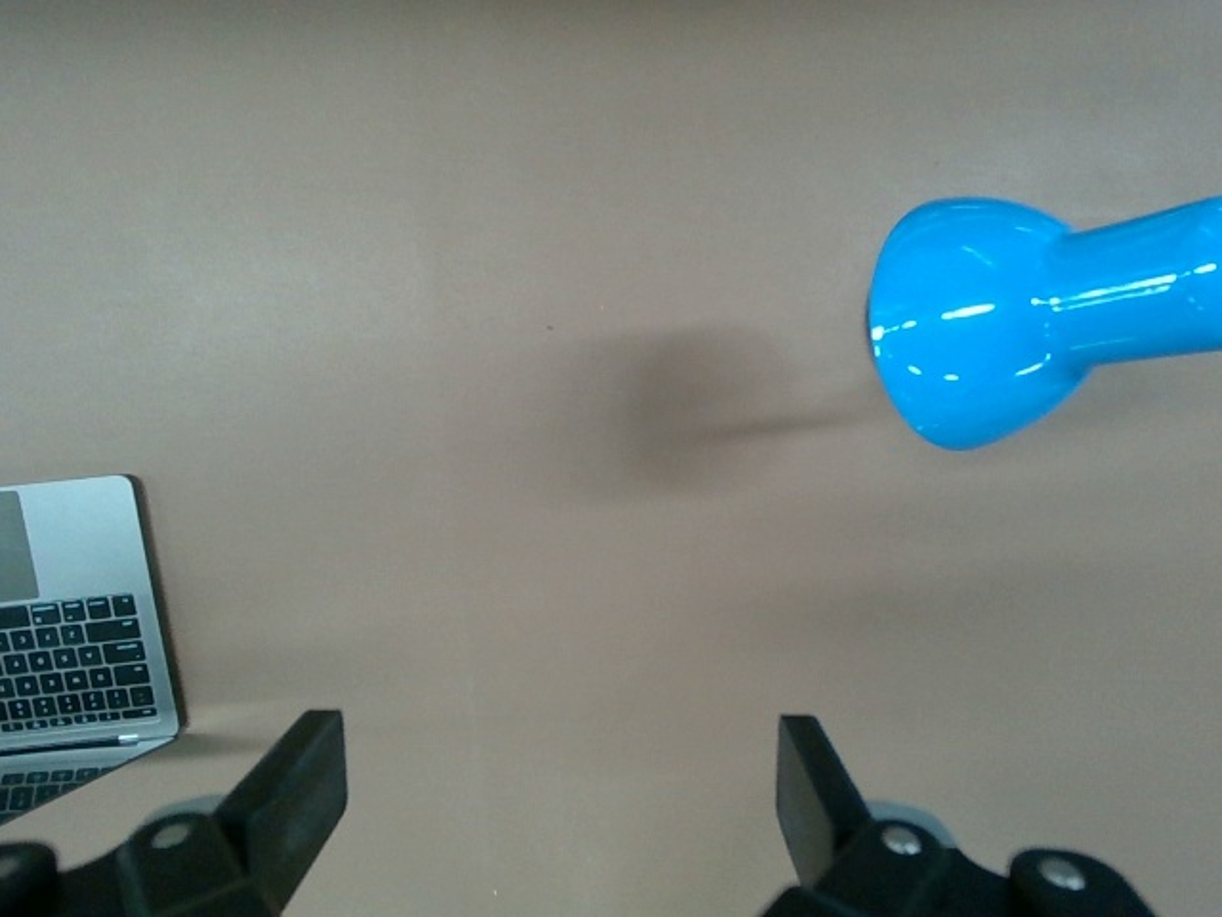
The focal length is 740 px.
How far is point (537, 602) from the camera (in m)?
0.580
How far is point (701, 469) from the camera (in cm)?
57.1
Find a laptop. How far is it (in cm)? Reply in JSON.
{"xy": [90, 705], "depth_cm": 57.3}
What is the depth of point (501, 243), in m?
0.546
